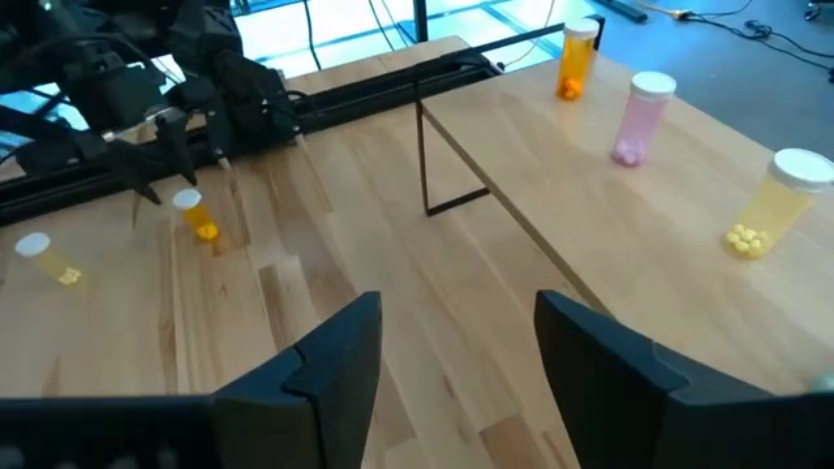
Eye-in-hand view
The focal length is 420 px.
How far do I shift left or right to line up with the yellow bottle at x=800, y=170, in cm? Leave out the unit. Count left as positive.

-17.3

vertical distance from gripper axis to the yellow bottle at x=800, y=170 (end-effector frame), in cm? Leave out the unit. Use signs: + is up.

+1.3

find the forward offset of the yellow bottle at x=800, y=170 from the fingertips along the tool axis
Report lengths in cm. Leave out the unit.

10.8

